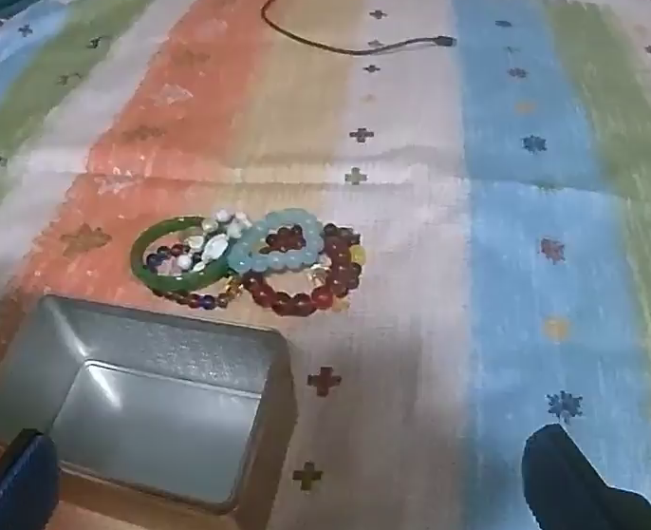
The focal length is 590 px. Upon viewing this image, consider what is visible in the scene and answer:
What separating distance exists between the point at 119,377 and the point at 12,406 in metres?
0.073

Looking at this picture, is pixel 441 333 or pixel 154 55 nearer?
pixel 441 333

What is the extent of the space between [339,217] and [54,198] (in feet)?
0.775

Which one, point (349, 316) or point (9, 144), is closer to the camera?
point (349, 316)

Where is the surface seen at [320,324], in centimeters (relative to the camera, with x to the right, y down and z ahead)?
(-0.3, 3.6, 35.6)

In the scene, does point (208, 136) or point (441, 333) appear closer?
point (441, 333)

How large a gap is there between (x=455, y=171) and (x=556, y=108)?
0.145 meters

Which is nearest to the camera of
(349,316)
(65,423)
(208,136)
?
(65,423)

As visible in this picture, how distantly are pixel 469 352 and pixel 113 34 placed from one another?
56.5 centimetres

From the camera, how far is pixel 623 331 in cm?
33.8

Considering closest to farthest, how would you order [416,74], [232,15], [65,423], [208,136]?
[65,423] < [208,136] < [416,74] < [232,15]

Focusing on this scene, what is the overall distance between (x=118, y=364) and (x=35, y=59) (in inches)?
19.23

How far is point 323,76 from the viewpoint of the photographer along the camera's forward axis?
1.773ft

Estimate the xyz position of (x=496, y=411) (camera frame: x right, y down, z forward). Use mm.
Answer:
(95, 81, 307)

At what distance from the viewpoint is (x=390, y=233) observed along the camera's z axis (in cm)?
40.0

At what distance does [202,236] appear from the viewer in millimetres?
407

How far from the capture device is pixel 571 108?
19.39 inches

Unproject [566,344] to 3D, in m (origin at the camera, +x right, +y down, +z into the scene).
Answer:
(0.148, 0.048, 0.335)

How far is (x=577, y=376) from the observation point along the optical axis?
31.9 cm

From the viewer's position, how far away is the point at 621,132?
46.9cm

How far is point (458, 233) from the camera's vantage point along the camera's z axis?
15.54 inches

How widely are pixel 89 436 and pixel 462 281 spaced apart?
248 mm

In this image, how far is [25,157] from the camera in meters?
0.487
